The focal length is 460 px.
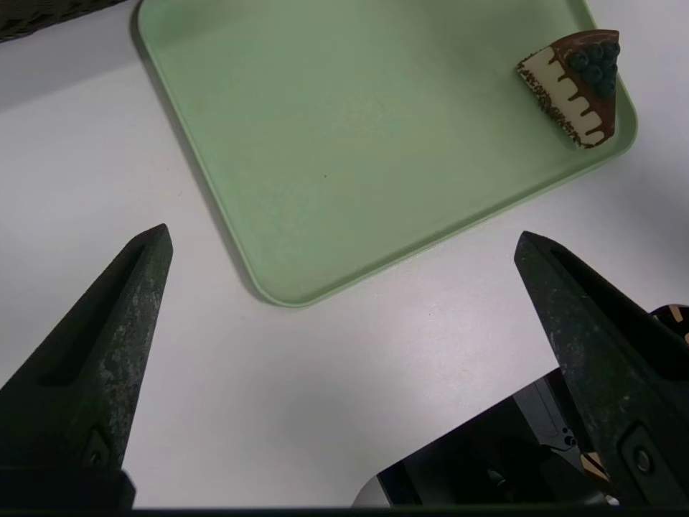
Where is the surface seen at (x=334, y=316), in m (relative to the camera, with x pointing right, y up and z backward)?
(-0.009, -0.045, -0.363)

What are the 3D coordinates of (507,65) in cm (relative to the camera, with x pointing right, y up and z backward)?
(14.5, 17.2, -42.5)

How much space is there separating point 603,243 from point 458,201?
0.145m

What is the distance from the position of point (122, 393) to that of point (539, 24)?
481mm

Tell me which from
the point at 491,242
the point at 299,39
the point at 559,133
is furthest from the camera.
the point at 559,133

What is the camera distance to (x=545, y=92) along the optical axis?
1.360 ft

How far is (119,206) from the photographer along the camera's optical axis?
33.0 cm

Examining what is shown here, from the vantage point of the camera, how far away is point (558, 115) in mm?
419

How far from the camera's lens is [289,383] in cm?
34.9

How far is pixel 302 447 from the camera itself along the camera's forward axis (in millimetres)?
347

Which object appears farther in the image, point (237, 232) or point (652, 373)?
point (237, 232)

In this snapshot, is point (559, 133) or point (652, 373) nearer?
point (652, 373)

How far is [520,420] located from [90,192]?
43.8cm

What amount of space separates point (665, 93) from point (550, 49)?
16.4 centimetres

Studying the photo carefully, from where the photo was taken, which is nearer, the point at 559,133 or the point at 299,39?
the point at 299,39

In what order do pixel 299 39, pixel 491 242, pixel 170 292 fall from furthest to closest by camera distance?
pixel 491 242, pixel 299 39, pixel 170 292

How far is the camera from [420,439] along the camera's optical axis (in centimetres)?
37.1

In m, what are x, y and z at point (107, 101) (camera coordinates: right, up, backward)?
(-0.179, 0.118, -0.335)

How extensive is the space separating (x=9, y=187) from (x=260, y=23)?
22.9 centimetres

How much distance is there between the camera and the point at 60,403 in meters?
0.067

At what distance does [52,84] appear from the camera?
32.6 centimetres

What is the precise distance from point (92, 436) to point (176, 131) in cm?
31.4

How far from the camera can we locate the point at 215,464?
0.330 metres
